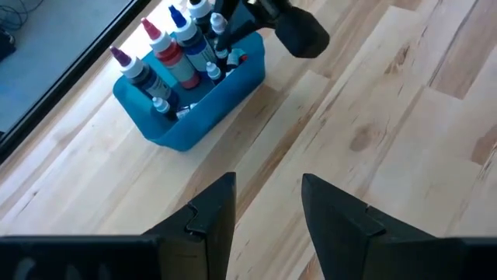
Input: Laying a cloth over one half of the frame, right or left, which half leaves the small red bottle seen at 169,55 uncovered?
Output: right
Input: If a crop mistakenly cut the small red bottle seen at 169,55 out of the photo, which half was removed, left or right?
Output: left
